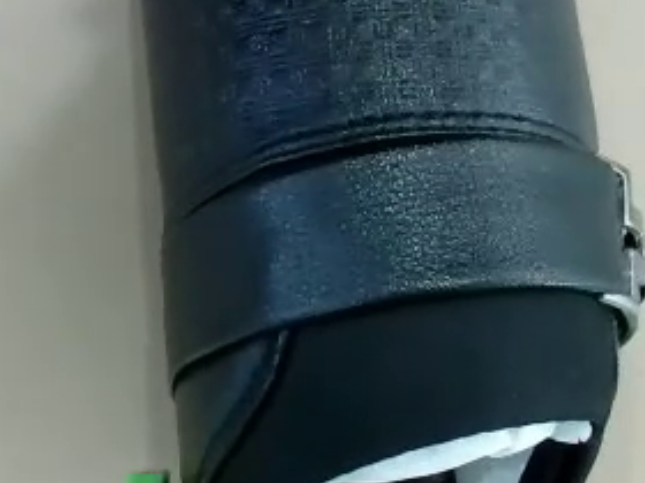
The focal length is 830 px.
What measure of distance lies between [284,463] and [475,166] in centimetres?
5.1

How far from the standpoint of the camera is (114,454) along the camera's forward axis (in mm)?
207

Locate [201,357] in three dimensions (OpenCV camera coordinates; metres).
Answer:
(-0.018, 0.018, 0.127)

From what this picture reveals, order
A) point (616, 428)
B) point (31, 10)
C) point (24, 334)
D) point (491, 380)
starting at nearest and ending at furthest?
point (491, 380)
point (31, 10)
point (24, 334)
point (616, 428)

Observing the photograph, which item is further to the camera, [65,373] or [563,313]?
[65,373]

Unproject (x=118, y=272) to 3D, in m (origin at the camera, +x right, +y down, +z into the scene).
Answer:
(-0.047, 0.007, 0.191)

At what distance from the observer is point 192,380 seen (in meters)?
0.130

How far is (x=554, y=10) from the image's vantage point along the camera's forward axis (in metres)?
0.134

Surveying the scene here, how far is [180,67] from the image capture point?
5.30 inches

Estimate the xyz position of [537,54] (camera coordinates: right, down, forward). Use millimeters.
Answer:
(35, -30, 129)

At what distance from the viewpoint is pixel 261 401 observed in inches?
4.68

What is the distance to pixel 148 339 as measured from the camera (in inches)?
7.82

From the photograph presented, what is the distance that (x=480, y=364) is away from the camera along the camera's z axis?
11.4cm

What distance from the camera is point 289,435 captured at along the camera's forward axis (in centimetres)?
11.8

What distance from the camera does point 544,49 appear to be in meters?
0.130

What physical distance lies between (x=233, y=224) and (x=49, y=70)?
73mm

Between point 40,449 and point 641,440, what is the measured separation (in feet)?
0.604

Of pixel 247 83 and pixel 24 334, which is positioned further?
pixel 24 334

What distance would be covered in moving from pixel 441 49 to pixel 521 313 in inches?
1.60

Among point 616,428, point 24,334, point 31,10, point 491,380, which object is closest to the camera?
point 491,380

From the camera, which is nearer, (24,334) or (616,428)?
(24,334)

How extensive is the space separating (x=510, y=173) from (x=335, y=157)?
2.6 cm

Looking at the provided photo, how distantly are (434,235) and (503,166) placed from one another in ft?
0.050
